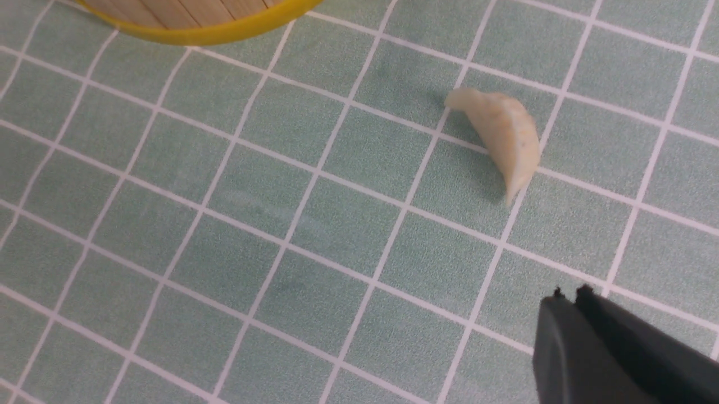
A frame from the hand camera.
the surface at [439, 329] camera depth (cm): 24
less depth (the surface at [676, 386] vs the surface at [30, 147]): surface at [676, 386]
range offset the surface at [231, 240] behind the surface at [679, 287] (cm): 4
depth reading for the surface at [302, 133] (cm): 27
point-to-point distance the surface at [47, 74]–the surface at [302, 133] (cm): 16
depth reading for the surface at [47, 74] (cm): 30
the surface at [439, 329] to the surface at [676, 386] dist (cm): 16
